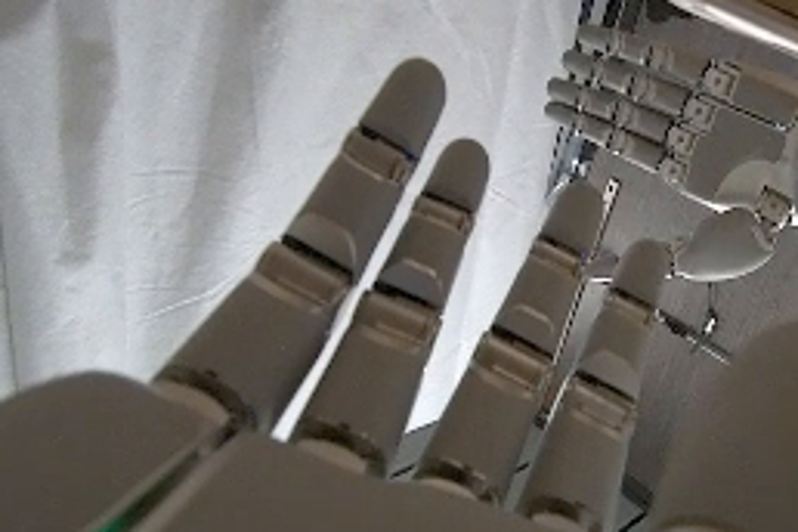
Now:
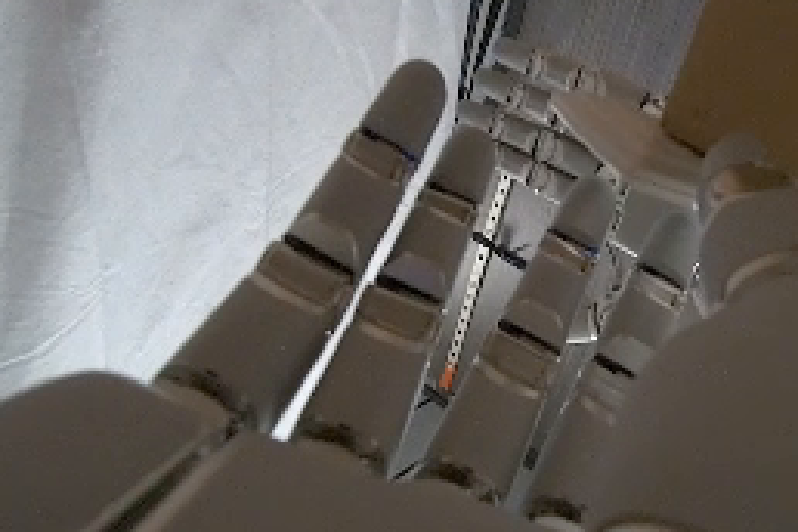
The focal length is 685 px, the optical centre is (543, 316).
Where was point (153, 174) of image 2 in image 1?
[306, 152]
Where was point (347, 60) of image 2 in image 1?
[469, 64]
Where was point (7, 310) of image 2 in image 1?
[189, 257]
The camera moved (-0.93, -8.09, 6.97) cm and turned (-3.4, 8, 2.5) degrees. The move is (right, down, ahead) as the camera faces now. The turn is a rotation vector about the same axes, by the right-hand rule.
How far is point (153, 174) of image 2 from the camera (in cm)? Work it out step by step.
Same point in image 1: (306, 152)
Lens distortion: small, but non-square pixels can throw off triangulation
Estimated depth ≈ 69.8 cm
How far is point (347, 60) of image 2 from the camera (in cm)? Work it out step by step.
Same point in image 1: (469, 64)
Lens distortion: small, but non-square pixels can throw off triangulation
Estimated depth ≈ 85.0 cm
